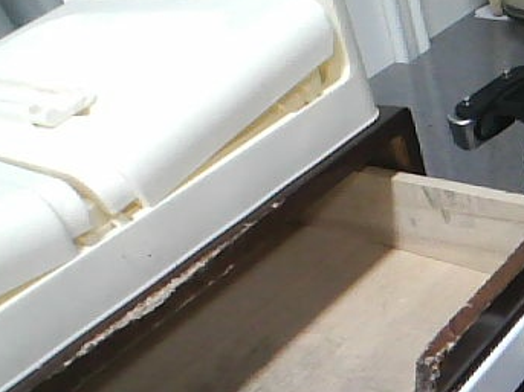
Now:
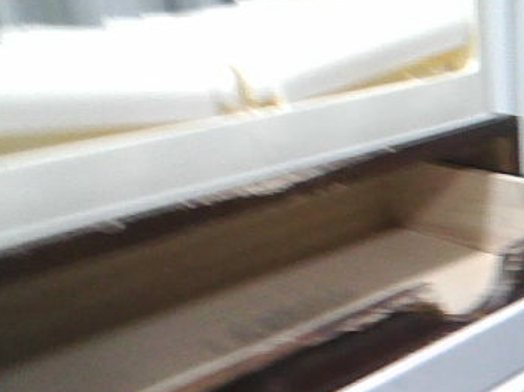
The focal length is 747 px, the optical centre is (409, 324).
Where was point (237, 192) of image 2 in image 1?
[115, 325]
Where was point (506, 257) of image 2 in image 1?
[427, 367]
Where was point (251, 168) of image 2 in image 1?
[128, 286]
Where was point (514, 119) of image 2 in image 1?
[406, 108]
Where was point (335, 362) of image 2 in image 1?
out of view
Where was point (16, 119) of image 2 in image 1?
out of view
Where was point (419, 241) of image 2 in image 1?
[328, 245]
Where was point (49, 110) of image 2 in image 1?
out of view
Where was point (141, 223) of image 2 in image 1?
out of view
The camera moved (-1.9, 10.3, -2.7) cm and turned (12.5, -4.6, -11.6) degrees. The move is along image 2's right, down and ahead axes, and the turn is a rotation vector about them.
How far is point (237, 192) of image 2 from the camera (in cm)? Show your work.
In image 1: (115, 325)
Lens distortion: small
Without the rotation = (115, 325) rotated by (-12.5, 4.6, 11.6) degrees = (167, 434)
Disparity in y = 434 - 192 = 242 px
Pixels from centre = 434 - 324 = 110 px
Depth = (focal length · move down - pixels from centre · move ahead) / disparity = (747 · 10.3 - 110 · (-2.7)) / 242 = (7694.1 - (-297)) / 242 = 7991.1 / 242 = 33.0 cm
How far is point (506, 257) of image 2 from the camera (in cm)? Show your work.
In image 1: (427, 367)
Lens distortion: small
Without the rotation = (427, 367) rotated by (-12.5, 4.6, 11.6) degrees = (462, 544)
Disparity in y = 544 - 257 = 287 px
Pixels from centre = 544 - 324 = 220 px
Depth = (focal length · move down - pixels from centre · move ahead) / disparity = (747 · 10.3 - 220 · (-2.7)) / 287 = (7694.1 - (-594)) / 287 = 8288.1 / 287 = 28.9 cm
